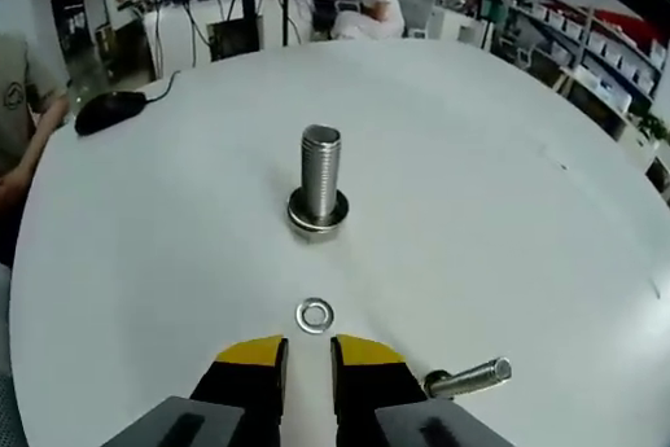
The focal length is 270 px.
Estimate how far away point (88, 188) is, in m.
0.20
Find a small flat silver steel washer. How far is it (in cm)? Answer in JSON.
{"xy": [315, 316], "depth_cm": 13.3}
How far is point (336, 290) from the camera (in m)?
0.14
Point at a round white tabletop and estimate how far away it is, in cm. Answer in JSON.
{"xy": [127, 296], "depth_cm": 13.7}
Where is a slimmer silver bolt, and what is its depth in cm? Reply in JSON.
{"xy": [468, 377], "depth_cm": 6.9}
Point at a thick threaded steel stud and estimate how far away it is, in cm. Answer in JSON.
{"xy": [319, 178], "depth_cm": 13.4}
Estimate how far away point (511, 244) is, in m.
0.16
